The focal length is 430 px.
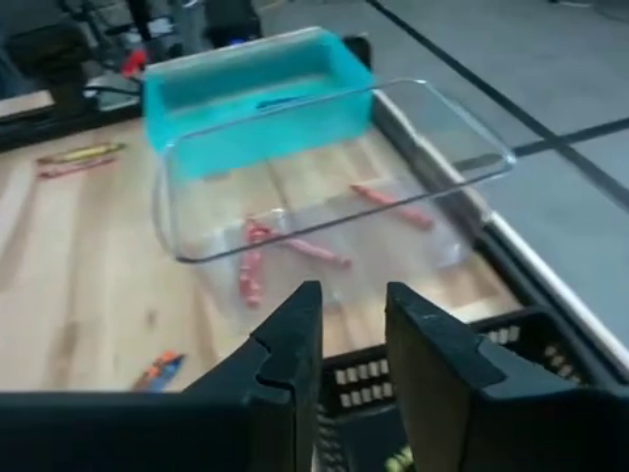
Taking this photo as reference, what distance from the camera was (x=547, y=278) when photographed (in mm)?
313

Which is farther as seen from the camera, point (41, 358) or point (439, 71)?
point (439, 71)

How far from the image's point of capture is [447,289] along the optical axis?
338 millimetres

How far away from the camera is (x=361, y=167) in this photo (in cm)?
46.5

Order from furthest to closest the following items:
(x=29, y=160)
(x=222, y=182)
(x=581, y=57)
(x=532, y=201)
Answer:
(x=581, y=57)
(x=532, y=201)
(x=29, y=160)
(x=222, y=182)

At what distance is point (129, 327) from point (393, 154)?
319 mm

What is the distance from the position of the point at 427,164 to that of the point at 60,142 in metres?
0.492

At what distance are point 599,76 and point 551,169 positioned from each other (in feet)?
2.900

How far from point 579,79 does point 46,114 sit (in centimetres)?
243.7

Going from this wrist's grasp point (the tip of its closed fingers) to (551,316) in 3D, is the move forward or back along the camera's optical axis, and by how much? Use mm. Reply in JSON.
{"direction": "forward", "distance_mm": 138}

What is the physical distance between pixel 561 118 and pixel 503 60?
66.0 cm

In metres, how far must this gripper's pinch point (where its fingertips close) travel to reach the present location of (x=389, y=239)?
0.267

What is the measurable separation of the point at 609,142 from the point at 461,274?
6.188ft

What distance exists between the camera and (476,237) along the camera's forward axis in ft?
1.178

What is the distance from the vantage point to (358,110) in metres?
0.482

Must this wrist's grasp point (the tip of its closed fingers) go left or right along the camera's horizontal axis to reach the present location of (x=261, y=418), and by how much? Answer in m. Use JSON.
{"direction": "left", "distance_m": 0.016}

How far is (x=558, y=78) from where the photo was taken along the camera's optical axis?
220.2cm

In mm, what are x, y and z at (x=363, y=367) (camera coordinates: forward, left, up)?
(250, -29, -77)

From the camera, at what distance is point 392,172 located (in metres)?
0.452

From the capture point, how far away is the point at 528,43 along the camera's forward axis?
2.526 metres

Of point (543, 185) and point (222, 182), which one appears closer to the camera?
point (222, 182)

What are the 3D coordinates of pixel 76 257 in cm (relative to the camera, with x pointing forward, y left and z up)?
(41.6, 23.2, -2.1)

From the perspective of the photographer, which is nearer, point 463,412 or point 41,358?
point 463,412

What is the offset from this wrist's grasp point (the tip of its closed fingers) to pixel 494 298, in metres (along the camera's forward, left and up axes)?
(0.217, -0.128, -0.030)

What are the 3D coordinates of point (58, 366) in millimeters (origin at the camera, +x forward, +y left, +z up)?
(331, 199, -102)

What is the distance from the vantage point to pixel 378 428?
0.264 m

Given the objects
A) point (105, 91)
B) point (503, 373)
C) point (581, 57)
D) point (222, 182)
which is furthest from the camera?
point (581, 57)
